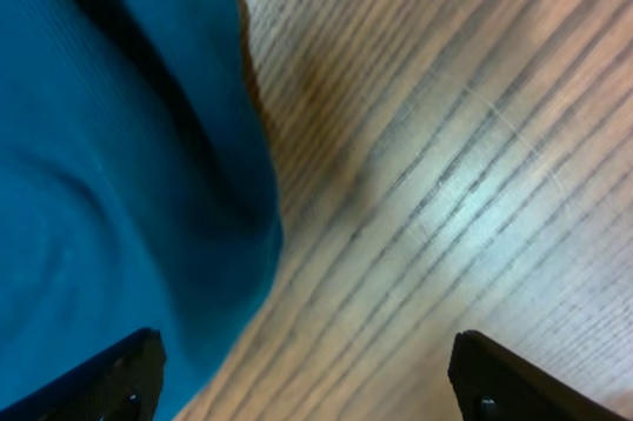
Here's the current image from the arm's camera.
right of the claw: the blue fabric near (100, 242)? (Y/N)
N

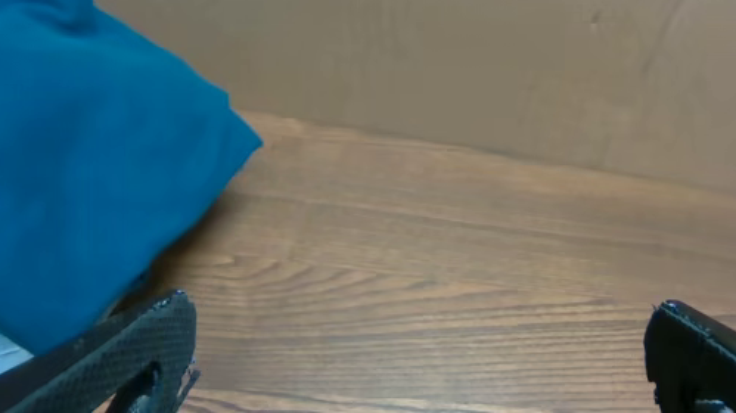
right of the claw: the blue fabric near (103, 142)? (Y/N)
N

